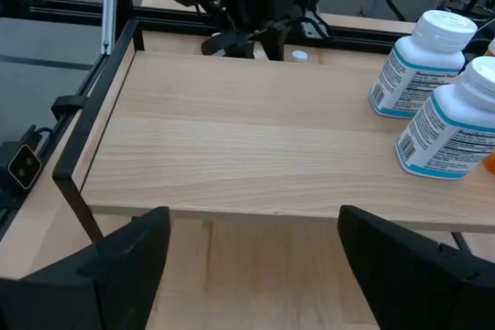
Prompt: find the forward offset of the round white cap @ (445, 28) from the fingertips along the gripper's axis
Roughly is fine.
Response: Close to 14cm.

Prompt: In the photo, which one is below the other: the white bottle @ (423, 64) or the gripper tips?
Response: In the photo, the gripper tips are below the white bottle @ (423, 64).

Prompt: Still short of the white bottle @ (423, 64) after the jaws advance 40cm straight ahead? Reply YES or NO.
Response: NO

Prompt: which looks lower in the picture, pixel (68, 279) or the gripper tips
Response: Pixel (68, 279) is lower in the picture.

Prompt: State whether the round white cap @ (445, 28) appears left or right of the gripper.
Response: Going by the photo, right.

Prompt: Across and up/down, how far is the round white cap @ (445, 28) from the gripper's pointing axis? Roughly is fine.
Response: It's 15cm right and 7cm up in the gripper's frame.

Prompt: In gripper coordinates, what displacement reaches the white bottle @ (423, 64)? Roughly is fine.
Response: The hand-frame displacement from the fingertips to the white bottle @ (423, 64) is 15cm right, 5cm up and 15cm forward.

